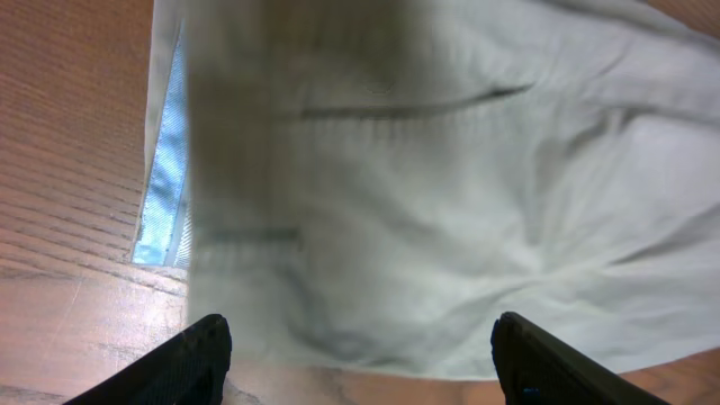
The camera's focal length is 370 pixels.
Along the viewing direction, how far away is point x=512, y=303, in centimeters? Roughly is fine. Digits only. 30
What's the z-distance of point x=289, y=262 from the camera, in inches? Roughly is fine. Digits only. 9
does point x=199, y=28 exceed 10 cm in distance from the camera yes
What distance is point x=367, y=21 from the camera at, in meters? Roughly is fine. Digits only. 0.21
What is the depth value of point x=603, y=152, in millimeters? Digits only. 303
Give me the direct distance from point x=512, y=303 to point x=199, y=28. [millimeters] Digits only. 293
